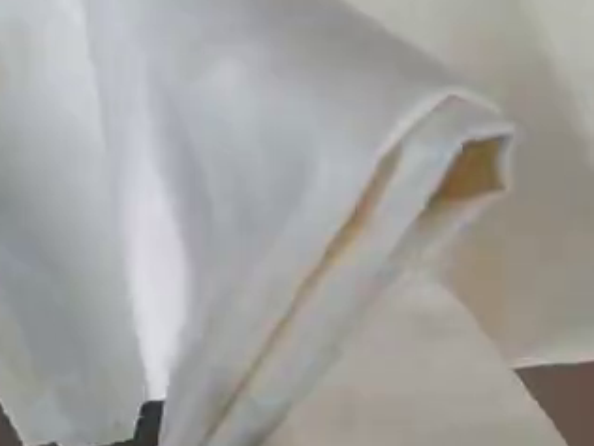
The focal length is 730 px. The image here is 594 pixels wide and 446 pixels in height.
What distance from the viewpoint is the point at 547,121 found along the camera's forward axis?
0.244 m

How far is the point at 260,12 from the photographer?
19.7 cm

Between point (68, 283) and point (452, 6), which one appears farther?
point (68, 283)

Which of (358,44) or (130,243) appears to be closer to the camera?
(358,44)

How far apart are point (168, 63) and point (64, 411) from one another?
0.723 feet

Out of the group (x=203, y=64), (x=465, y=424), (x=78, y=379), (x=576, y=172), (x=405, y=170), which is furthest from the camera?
(x=78, y=379)

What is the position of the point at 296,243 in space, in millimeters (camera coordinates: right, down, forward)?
(-1, 4, 152)

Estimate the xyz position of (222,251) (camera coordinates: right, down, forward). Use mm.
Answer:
(-18, 7, 173)

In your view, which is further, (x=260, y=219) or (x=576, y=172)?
(x=576, y=172)

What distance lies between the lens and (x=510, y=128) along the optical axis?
5.68 inches

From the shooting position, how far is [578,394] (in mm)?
305

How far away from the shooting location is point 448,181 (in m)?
0.152

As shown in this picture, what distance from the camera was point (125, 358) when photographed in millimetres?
334

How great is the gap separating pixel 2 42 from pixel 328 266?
0.186m

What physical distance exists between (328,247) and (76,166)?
172mm

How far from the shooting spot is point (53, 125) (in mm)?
283

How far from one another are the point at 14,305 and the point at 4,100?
0.103 metres

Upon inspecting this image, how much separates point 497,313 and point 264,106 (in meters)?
0.147

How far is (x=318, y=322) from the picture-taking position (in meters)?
0.153

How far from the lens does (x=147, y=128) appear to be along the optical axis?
21.5cm

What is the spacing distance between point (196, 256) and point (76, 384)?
19.5 cm

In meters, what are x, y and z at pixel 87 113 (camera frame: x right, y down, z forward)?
(-0.082, -0.043, 0.277)

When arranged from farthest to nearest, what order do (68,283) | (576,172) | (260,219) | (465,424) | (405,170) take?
(68,283), (576,172), (465,424), (260,219), (405,170)
